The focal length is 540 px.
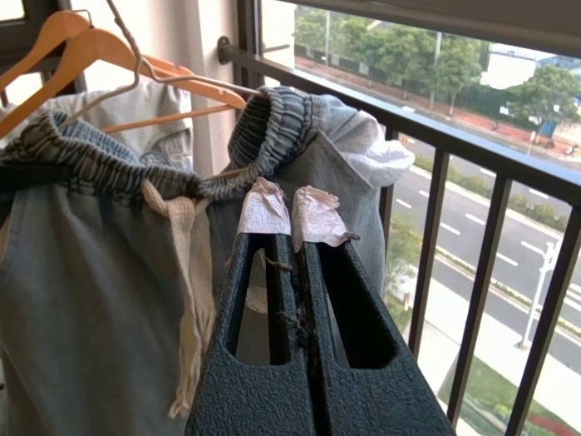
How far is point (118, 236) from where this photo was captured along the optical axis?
0.485 meters

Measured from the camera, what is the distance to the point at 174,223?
1.515 feet

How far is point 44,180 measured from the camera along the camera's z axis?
44.4cm

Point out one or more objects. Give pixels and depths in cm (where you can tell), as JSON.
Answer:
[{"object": "hanger", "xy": [126, 32]}, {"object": "shorts", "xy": [82, 295], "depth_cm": 48.5}]

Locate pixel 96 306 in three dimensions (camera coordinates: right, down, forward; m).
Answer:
(-0.182, 0.083, 0.484)

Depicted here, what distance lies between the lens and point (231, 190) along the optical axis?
18.55 inches

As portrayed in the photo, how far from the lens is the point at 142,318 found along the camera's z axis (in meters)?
0.501

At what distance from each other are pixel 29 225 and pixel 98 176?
7.6 centimetres

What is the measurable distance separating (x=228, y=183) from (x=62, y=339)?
21.6 cm

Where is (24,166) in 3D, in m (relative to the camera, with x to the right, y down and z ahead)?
(-0.226, -0.043, 0.435)

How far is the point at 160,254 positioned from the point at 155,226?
0.028m

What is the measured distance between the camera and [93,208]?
18.52 inches

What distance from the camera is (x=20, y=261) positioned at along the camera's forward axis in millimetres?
452

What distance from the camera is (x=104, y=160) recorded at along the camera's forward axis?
0.453 meters

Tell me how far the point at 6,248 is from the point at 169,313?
0.531 ft
